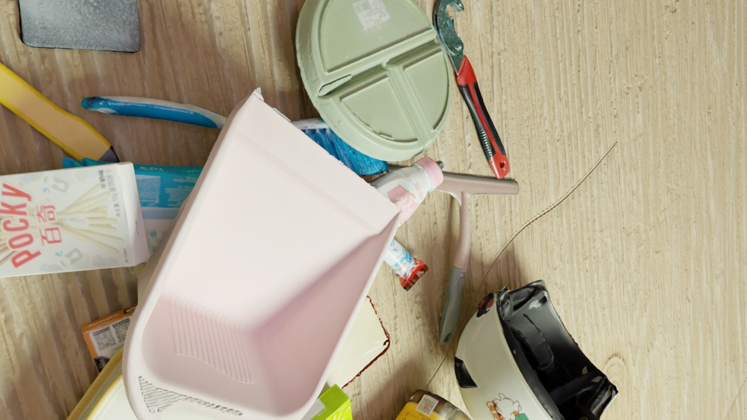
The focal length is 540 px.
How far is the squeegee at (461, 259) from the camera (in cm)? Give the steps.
Edges: (512, 179), (439, 342)
True size across the view ≈ 25.1 cm
Size in the image = √((512 − 439)² + (342 − 179)²) = 179 px
Depth = focal length × true size ÷ size in the image = 540 × 25.1 ÷ 179 = 75.7 cm
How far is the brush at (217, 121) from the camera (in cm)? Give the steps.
Edges: (85, 97), (387, 169)
True size across the view ≈ 33.0 cm
Size in the image = √((387 − 85)² + (169 − 97)²) = 310 px
Depth = focal length × true size ÷ size in the image = 540 × 33.0 ÷ 310 = 57.5 cm
